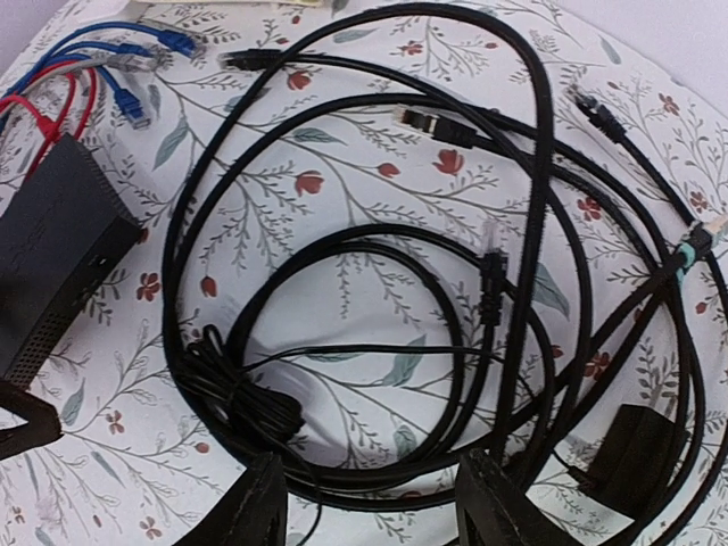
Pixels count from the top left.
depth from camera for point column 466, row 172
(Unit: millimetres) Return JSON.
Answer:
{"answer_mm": 193}
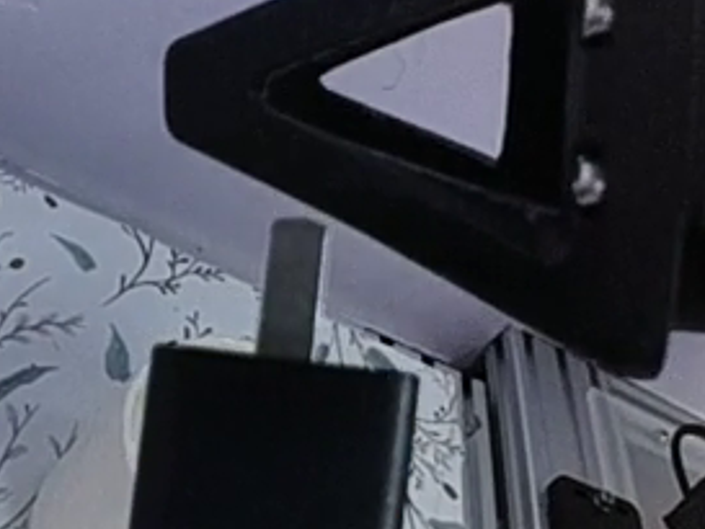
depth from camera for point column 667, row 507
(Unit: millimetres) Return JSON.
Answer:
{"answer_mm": 526}
